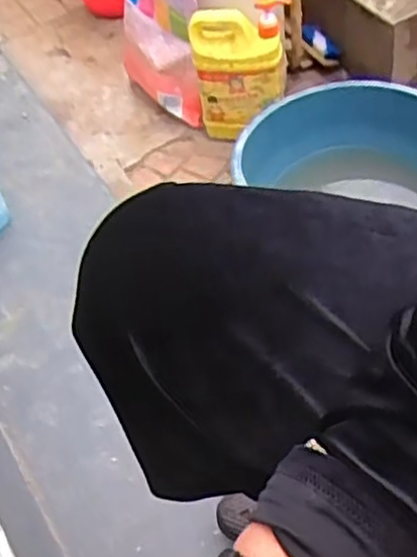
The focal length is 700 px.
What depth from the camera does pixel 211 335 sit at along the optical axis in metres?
0.351

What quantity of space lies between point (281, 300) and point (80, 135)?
1.109 m

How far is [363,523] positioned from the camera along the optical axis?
300mm

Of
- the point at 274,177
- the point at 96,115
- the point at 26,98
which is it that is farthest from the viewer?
the point at 96,115

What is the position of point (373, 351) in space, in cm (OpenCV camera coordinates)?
(8.6, 3.8, 35.7)

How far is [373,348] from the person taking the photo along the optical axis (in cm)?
35.7

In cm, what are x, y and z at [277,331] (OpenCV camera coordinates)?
(3.5, 2.7, 35.1)

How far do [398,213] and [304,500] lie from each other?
0.181 m

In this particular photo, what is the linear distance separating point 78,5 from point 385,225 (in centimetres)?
144.0

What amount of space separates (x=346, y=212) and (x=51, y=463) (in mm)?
513

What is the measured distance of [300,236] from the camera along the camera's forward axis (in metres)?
0.366

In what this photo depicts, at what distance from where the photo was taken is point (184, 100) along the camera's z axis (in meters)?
1.338

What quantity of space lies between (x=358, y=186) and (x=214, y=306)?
2.987ft

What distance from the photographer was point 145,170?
50.15 inches

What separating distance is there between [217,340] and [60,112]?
1.212m

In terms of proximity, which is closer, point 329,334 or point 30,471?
point 329,334

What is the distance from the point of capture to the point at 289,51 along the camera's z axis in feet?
4.745

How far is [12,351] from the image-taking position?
2.955ft

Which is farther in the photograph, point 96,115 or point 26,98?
point 96,115

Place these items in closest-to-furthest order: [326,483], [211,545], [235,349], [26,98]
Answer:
[326,483] < [235,349] < [211,545] < [26,98]

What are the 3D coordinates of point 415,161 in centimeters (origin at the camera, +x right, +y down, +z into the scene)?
(35.1, -19.4, 120.4)

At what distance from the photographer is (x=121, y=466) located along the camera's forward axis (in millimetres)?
768

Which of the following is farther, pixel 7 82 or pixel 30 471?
pixel 7 82
